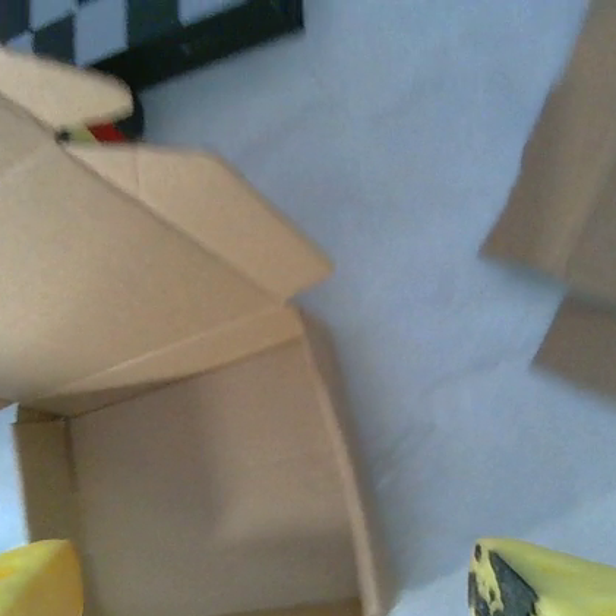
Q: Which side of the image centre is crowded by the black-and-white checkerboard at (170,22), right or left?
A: Left.
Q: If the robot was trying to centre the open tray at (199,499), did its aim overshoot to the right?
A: Yes.
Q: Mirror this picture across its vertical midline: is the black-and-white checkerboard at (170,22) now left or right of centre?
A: Right.
